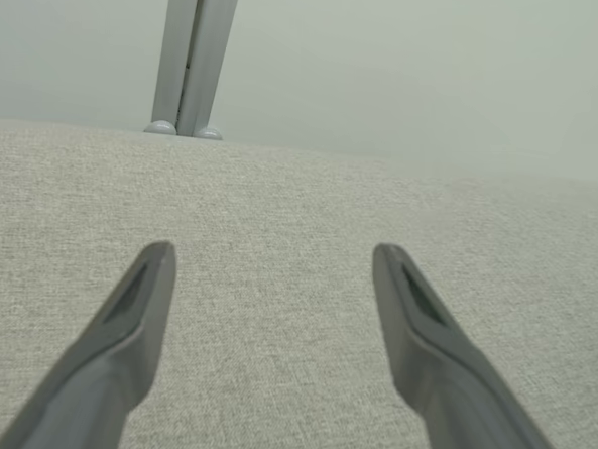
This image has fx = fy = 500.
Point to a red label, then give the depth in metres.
I can't see the red label here.
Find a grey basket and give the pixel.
I don't see any grey basket in this image.
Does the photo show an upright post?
yes
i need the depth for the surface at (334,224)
I'd say 0.283 m.
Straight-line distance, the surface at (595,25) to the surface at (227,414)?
0.911 m or so.
